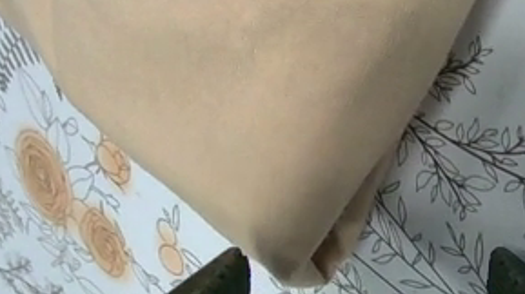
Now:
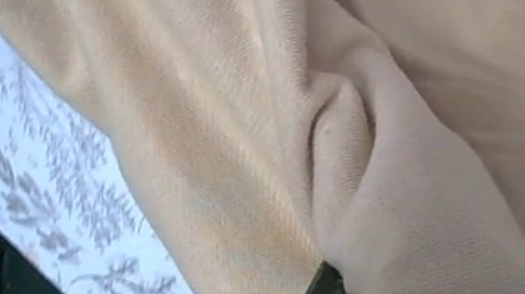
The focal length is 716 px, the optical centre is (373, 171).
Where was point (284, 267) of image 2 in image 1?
out of view
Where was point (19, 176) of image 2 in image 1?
out of view
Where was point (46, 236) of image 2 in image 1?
out of view
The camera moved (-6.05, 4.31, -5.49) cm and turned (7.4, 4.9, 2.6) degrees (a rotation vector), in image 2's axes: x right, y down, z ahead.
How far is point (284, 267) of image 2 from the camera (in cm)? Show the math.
Same point in image 1: out of view, so can't triangulate
Depth by eye ≈ 14.7 cm
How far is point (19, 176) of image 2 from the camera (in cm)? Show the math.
Same point in image 1: out of view, so can't triangulate
Depth by eye ≈ 38.8 cm
